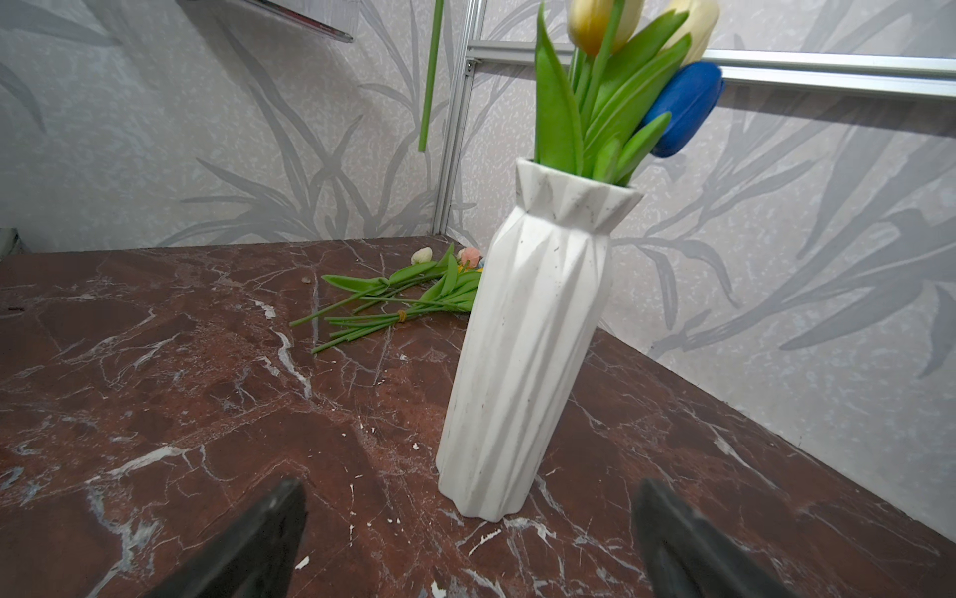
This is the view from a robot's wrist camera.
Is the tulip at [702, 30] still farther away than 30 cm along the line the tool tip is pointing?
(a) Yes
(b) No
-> (b)
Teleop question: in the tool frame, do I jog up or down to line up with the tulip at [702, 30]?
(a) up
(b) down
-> (a)
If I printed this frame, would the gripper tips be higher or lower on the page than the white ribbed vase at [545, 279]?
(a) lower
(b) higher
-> (a)
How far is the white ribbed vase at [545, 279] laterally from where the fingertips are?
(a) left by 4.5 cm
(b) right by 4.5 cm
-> (b)
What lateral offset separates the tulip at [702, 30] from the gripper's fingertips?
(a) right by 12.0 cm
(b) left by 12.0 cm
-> (a)
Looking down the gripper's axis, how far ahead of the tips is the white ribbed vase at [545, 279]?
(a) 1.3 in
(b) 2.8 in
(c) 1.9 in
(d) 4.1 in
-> (d)
